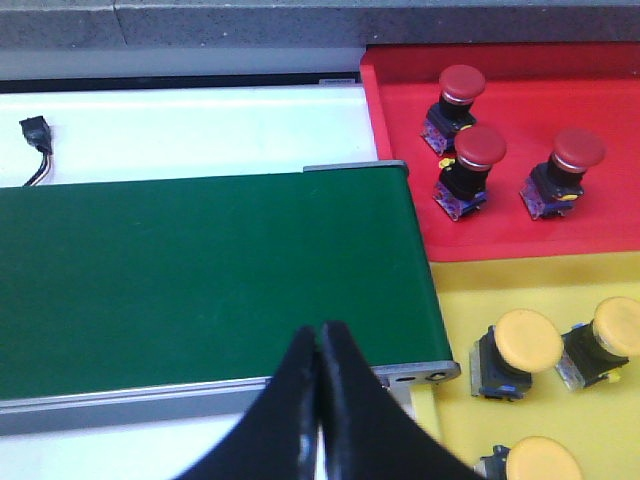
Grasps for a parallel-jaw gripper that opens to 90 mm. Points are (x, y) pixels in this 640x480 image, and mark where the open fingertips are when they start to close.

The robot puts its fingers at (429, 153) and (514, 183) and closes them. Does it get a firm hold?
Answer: Yes

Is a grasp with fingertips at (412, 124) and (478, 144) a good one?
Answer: No

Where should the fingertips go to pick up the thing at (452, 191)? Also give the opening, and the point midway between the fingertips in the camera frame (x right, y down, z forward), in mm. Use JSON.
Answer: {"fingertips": [[434, 155], [508, 180]], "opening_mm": 60, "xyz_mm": [123, -48, 394]}

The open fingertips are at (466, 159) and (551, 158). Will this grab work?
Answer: No

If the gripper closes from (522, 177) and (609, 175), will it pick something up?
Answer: Yes

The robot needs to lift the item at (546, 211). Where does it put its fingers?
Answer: [[529, 154], [600, 189]]

